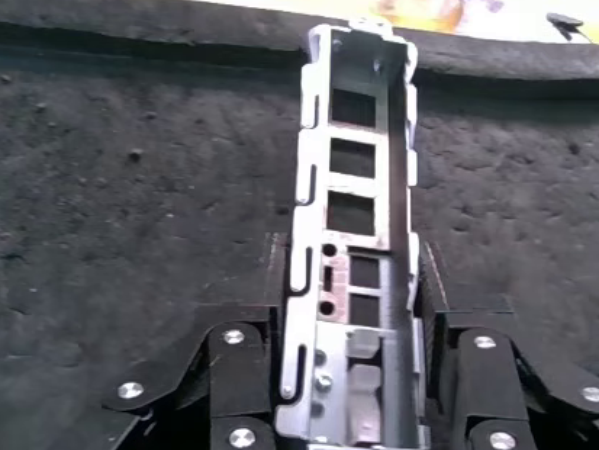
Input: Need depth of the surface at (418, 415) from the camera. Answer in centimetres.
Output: ~12.8 cm
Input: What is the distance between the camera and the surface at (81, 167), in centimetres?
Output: ~17.7 cm
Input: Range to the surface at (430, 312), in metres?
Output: ~0.129 m
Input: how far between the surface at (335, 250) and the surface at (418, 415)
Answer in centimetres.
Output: ~4.1 cm
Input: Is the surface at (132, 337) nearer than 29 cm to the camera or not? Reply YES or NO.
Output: YES
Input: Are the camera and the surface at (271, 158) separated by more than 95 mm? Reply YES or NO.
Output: YES
